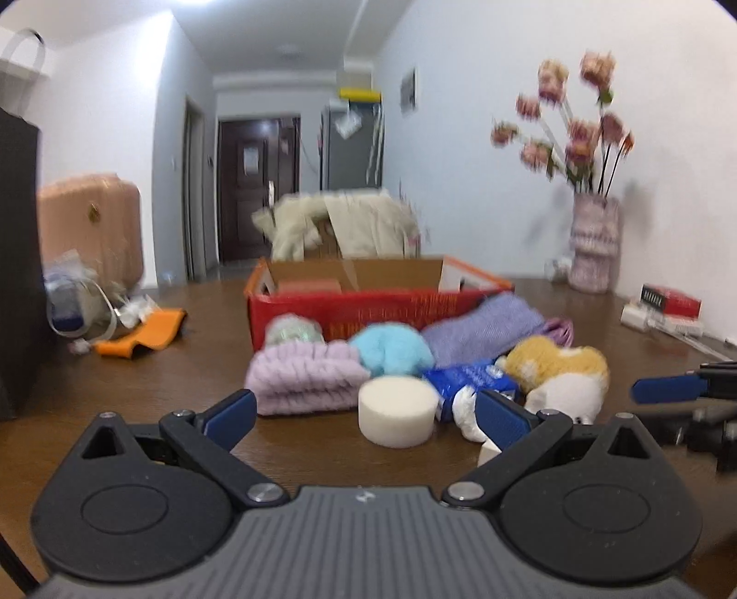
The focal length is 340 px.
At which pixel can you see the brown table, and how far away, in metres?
(184, 369), 0.333 metres

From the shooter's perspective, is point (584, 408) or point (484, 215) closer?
point (584, 408)

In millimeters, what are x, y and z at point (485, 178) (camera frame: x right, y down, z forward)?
(510, -554, 1348)

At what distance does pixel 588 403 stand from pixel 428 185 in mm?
1980

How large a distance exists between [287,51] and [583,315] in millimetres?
4109

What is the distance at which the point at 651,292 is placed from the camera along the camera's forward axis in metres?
0.512

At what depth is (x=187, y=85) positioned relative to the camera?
2.648m

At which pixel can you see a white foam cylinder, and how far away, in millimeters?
[397,413], 231 millimeters

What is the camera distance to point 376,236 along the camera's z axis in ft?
4.079

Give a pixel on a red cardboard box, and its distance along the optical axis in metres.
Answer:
[369,307], 0.396 metres

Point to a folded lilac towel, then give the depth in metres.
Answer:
(304, 383), 0.262 metres

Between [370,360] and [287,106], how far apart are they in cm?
487.4

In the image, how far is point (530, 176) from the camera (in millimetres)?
1043

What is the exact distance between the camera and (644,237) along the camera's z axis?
1.998 ft

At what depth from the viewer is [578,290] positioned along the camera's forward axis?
2.386 feet

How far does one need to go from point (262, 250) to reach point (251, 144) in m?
1.538

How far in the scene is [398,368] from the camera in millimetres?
314

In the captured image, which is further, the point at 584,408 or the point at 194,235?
the point at 194,235

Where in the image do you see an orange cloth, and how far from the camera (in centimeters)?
[143, 332], 39.3 centimeters

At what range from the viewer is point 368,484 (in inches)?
7.98

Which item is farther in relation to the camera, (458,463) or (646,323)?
(646,323)

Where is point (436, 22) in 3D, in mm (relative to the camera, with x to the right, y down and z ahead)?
(422, -1727, 1520)

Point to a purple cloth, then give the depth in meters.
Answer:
(484, 330), 0.342 meters
